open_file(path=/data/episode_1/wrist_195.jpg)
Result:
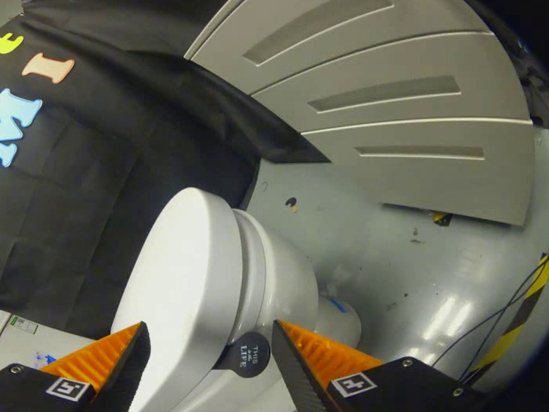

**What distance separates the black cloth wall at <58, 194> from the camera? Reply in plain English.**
Somewhere near 813 millimetres.

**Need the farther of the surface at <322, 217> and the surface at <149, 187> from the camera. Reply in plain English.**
My answer is the surface at <149, 187>.

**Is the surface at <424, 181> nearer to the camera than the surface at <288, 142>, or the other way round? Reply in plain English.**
The surface at <424, 181> is nearer.

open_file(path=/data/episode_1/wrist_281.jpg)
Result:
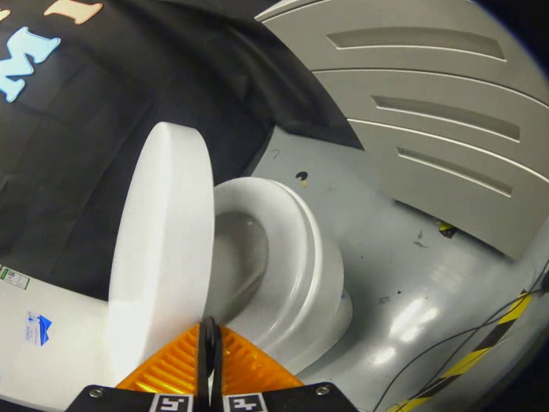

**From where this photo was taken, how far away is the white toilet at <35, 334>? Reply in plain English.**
228 millimetres.

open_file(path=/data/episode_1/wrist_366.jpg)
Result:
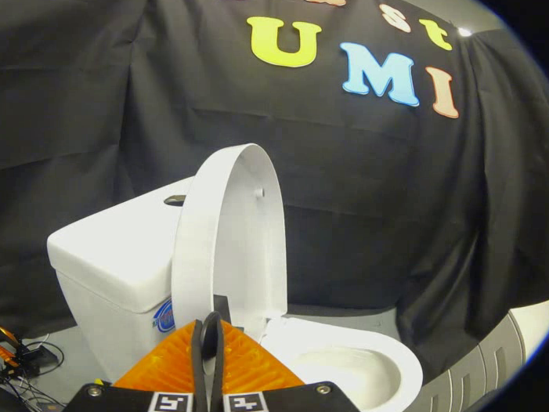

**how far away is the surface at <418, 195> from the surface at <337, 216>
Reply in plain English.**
I get 453 millimetres.

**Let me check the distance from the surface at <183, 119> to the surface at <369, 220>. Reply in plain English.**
It comes to 1021 millimetres.

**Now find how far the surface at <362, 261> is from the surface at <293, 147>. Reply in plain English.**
That's roughly 733 millimetres.

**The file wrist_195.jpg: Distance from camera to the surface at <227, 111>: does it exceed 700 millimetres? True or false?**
true

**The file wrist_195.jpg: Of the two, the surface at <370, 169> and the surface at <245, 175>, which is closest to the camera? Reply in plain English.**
The surface at <370, 169> is nearer.

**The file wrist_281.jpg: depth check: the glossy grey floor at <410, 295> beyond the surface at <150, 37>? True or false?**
false

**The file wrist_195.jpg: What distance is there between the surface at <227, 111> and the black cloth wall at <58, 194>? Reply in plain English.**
My estimate is 898 millimetres.

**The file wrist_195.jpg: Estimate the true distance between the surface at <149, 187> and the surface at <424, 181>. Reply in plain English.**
I'd say 1110 millimetres.

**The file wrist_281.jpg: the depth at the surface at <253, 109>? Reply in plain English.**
1237 millimetres or so.

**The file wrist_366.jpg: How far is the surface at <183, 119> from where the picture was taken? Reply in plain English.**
Approximately 1020 millimetres.

